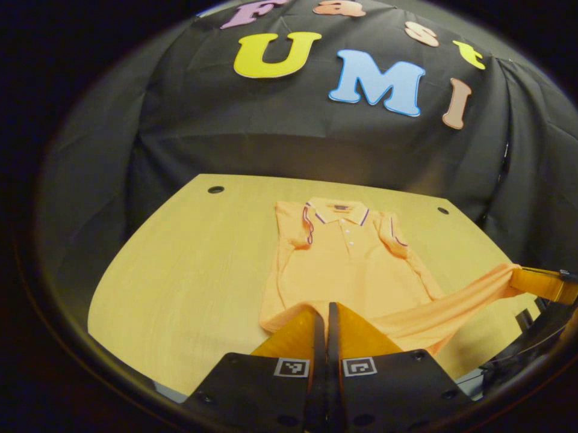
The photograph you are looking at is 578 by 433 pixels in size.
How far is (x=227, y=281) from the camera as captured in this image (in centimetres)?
33.2

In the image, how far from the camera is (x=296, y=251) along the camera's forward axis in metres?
0.400

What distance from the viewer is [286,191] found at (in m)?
0.663

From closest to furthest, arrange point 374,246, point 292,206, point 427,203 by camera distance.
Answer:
1. point 374,246
2. point 292,206
3. point 427,203

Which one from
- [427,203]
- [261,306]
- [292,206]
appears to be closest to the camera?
[261,306]

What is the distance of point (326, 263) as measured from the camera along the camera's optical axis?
14.58 inches

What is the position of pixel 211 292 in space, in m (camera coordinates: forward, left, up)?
(0.307, 0.148, -0.153)

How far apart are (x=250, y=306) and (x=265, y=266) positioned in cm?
10.1

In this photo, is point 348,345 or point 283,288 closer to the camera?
point 348,345

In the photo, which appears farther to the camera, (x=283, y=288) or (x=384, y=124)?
(x=384, y=124)

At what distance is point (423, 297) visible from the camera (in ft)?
0.889

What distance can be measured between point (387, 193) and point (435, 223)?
0.805 ft

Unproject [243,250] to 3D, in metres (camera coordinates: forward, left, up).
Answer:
(0.407, 0.101, -0.082)

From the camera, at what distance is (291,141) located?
27.18 inches

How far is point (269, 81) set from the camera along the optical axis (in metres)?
0.571

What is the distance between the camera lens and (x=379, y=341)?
75 millimetres

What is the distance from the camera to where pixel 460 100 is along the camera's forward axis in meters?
0.407

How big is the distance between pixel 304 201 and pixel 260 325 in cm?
43.8

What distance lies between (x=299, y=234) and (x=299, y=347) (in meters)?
0.350

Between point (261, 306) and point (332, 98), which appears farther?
point (332, 98)

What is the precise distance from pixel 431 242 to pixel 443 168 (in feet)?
1.615

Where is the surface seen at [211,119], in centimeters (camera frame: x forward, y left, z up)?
(67.0, 34.7, 45.6)

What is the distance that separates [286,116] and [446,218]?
2.483ft
